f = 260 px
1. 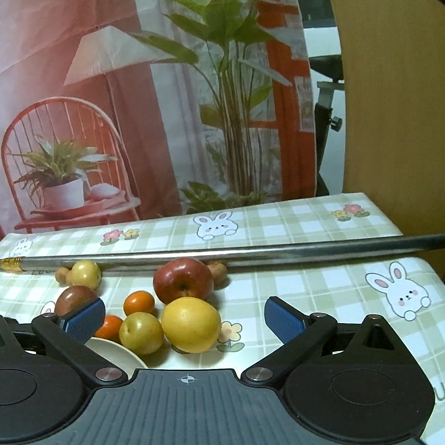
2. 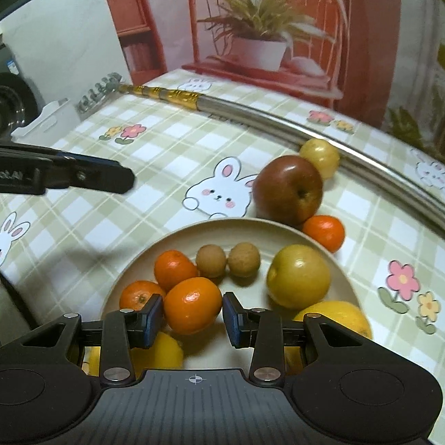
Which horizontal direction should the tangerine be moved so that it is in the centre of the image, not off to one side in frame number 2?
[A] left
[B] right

A

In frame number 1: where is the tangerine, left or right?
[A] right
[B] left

B

